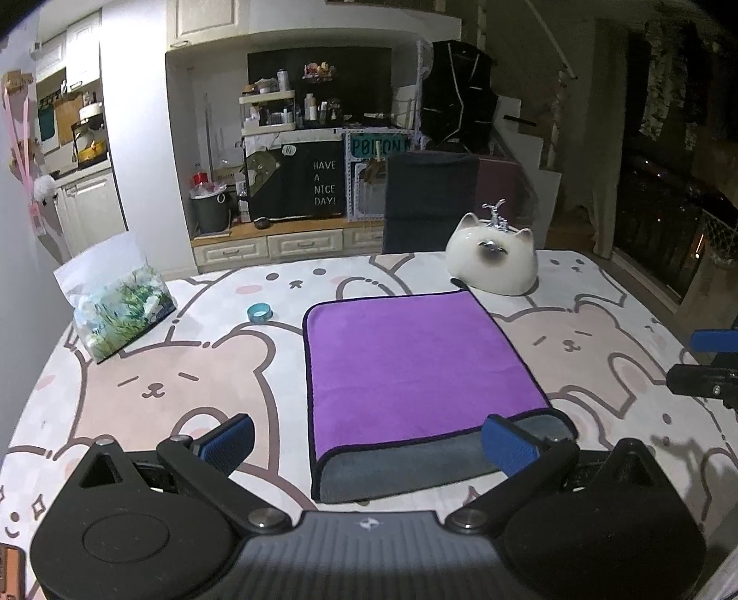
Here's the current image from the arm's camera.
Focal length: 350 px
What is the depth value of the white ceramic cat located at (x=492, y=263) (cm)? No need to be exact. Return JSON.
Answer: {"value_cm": 56}
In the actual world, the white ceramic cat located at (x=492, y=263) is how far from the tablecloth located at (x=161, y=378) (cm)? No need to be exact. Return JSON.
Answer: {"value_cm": 55}
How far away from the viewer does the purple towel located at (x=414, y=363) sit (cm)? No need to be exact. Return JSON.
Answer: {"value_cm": 45}
